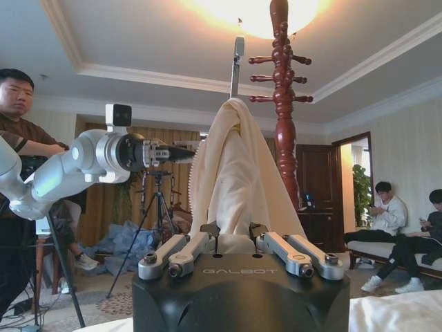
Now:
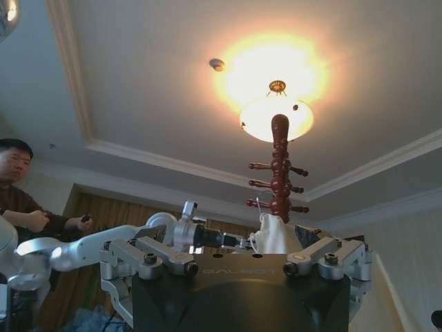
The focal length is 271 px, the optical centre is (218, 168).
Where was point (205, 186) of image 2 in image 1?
[208, 99]
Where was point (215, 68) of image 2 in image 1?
out of view
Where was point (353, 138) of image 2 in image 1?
[362, 24]
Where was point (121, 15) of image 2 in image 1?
out of view
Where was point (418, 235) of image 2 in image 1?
[425, 123]
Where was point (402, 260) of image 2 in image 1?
[407, 150]
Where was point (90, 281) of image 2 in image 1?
[115, 202]
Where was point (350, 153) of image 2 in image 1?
[358, 43]
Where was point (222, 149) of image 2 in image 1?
[221, 56]
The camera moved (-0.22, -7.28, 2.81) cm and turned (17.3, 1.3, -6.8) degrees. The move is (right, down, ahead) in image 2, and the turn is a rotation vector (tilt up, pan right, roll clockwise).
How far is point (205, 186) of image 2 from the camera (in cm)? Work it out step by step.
In image 1: (208, 99)
Lens distortion: small
With the camera's turn undone = (208, 99) rotated by (-17.3, -1.3, 6.8) degrees = (205, 181)
Disparity in y = 181 - 186 = -5 px, too small to triangulate
Depth by eye ≈ 429.8 cm
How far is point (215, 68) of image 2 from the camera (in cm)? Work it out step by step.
In image 1: out of view, so can't triangulate
Depth by eye ≈ 214.2 cm
